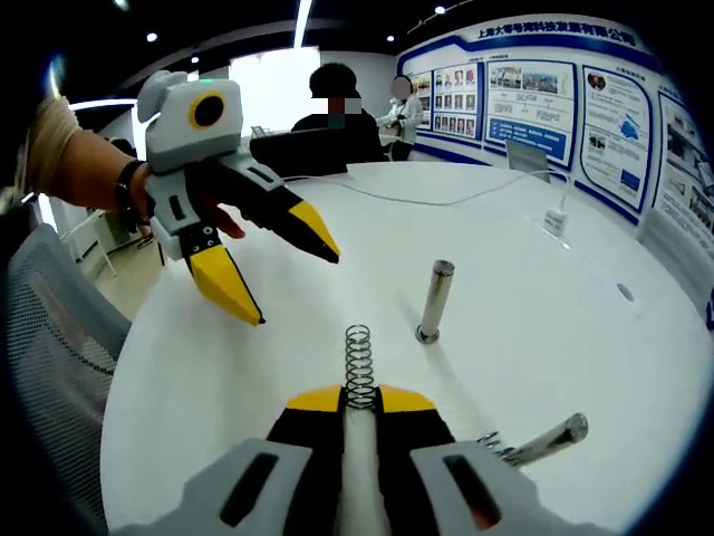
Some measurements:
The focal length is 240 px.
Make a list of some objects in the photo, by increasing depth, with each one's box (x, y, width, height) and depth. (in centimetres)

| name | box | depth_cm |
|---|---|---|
| silver metal cylinder | [416, 259, 38, 85] | 14.2 |
| white power adapter | [543, 209, 25, 29] | 27.0 |
| black laptop | [250, 128, 97, 51] | 48.8 |
| gray mesh chair | [505, 140, 45, 43] | 106.5 |

